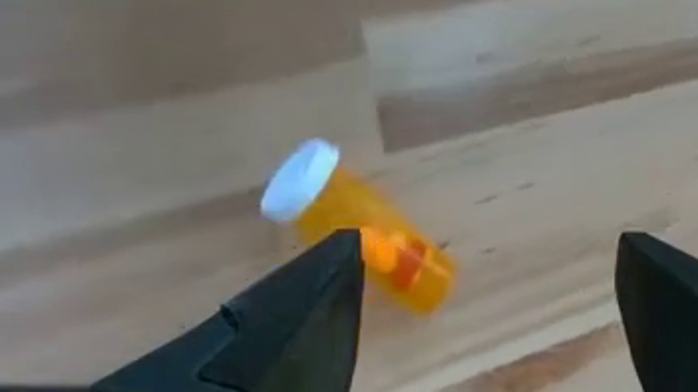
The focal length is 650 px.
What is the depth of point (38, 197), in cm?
18.1
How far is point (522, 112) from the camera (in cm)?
23.5
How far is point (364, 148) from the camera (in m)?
0.215
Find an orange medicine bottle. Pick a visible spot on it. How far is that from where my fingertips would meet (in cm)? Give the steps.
Where the fingertips would meet: pixel (503, 263), depth ≈ 11.0 cm
Orange medicine bottle: pixel (317, 196), depth ≈ 20.2 cm
Forward = object depth − fingertip depth = 20.2 − 11.0 = 9.2 cm
Right of the fingertips ≈ -5.0 cm
Down from the fingertips ≈ -0.5 cm
Distance = √(forward² + right² + down²) = √(9.2² + (-5.0)² + (-0.5)²) = 10.5 cm
